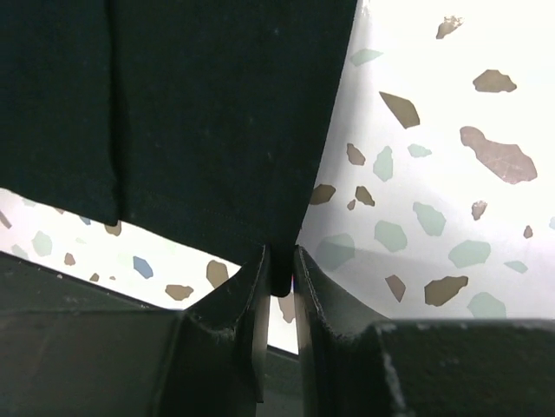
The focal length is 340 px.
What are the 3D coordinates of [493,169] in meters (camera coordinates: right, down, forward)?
(0.078, -0.016, 0.126)

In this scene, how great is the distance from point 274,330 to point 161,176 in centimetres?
10.0

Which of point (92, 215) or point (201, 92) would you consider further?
point (92, 215)

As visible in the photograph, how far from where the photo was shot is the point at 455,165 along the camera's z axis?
5.10 inches

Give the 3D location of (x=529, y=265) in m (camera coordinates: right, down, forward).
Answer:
(0.097, 0.020, 0.134)

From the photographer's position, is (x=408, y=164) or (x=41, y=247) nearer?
(x=408, y=164)

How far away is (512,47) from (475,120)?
0.025 m

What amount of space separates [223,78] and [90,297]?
16.9 cm

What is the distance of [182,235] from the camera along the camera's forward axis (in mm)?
180

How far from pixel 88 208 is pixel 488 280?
20.6 cm

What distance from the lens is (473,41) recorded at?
0.115 meters

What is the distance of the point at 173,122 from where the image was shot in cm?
15.7

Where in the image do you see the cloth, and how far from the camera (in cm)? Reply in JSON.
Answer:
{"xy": [191, 104], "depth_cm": 15.0}

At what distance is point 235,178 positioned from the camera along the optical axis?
0.506 feet

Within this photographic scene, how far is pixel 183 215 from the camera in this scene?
0.174 m

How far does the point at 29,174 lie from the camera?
0.650 ft

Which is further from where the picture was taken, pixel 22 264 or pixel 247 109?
pixel 22 264

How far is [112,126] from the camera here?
17.0cm
